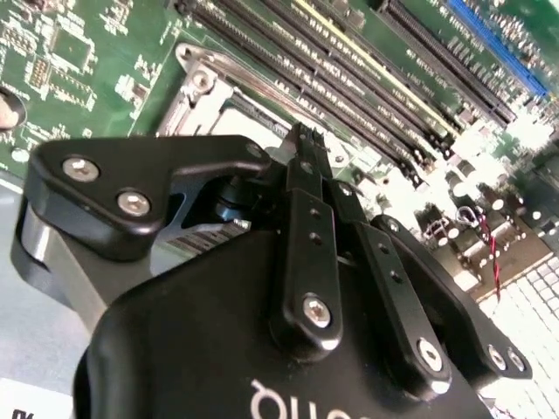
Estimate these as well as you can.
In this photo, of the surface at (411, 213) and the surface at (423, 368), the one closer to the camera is the surface at (423, 368).
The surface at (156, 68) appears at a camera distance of 16.7cm.
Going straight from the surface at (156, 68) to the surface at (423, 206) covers 16.9cm.
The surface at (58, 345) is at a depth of 15.9cm.
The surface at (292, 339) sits 6.4cm from the camera.
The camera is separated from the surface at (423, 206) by 21.4cm.
